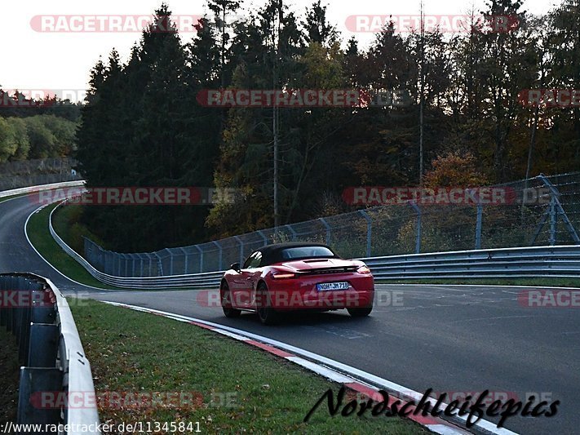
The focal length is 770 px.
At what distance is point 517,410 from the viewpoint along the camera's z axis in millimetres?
5892

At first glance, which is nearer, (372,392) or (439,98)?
(372,392)

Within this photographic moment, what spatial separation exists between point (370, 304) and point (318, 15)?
60288 millimetres

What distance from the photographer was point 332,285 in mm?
11782

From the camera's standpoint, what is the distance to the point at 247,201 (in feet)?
182

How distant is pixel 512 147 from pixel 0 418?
134 feet

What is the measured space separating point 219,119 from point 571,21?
108 feet

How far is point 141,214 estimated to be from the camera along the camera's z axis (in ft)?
230

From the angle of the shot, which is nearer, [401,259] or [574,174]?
[574,174]

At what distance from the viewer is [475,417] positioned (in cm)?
576

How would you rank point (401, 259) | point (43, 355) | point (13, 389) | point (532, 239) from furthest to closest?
point (401, 259), point (532, 239), point (13, 389), point (43, 355)

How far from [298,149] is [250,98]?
6570 mm

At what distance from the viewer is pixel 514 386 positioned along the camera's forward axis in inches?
264

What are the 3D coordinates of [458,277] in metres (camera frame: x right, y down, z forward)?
(4.30, 1.55, 19.79)

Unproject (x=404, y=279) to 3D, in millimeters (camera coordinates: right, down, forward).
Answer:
(3266, 1773, 22115)

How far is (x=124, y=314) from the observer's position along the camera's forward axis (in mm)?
15537

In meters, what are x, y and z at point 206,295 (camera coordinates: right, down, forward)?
(-2.42, 2.25, 22.58)

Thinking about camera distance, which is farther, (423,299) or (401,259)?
(401,259)

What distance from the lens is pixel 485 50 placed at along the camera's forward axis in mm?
43016

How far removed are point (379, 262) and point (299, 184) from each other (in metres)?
32.9

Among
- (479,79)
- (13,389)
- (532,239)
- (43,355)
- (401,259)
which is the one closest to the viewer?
(43,355)

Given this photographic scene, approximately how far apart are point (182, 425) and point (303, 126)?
52.2 metres

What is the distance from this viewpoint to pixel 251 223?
182 ft
